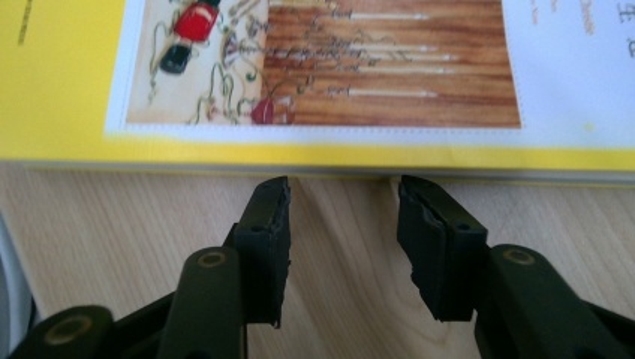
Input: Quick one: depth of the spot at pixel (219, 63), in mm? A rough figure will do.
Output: 110 millimeters
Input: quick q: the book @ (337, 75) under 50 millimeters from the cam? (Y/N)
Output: N
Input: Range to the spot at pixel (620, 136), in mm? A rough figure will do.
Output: 93 millimeters
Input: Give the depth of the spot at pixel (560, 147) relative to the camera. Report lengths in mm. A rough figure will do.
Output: 100 millimeters
